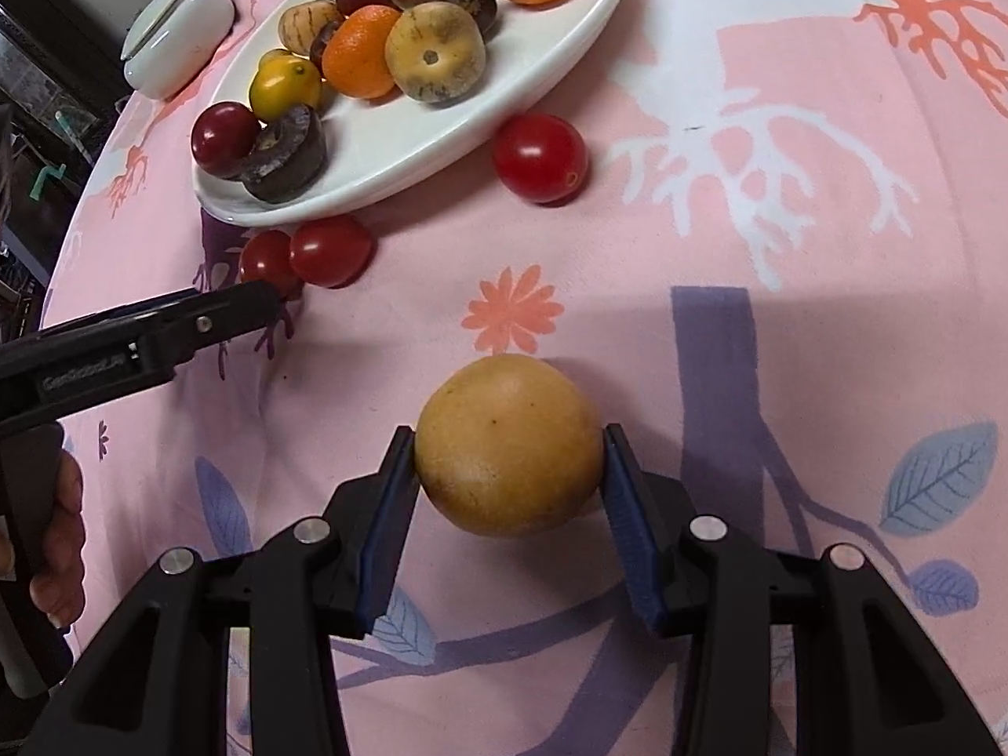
Width-wise, the brown round fruit at (507, 439) comes in at 44 mm.
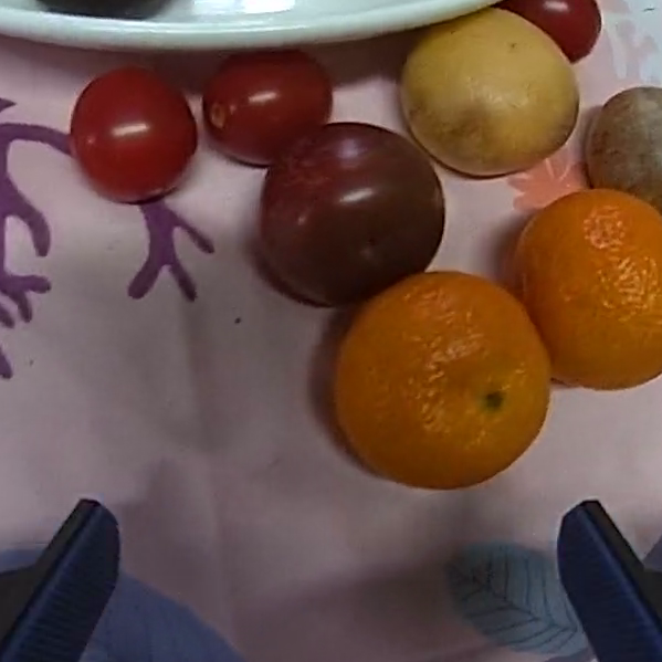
Width-wise, the orange at (443, 369) comes in at 43 mm.
